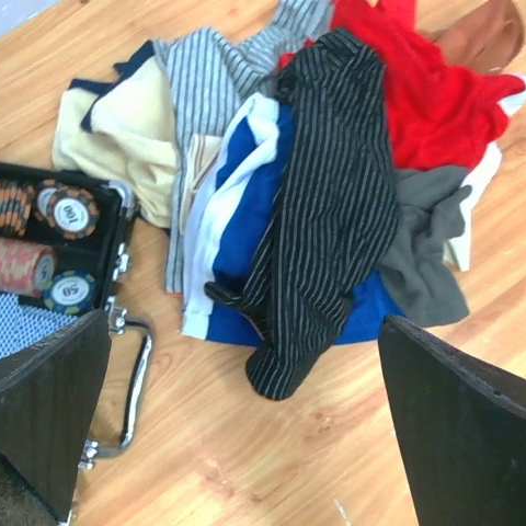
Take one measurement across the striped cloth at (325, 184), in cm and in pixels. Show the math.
Physical size ≈ 24.3 cm
Opposite edges: (254, 388), (372, 53)
Apparent size = √((372 - 254)² + (388 - 53)²) = 355 px
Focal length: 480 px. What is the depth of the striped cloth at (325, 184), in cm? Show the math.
Depth = focal length · physical size / apparent size = 480 · 24.3 / 355 = 32.9 cm
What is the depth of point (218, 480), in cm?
35.9
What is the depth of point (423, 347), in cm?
11.4
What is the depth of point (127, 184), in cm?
35.9
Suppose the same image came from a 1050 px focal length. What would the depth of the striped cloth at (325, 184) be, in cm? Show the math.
Depth = focal length · physical size / apparent size = 1050 · 24.3 / 355 = 71.9 cm
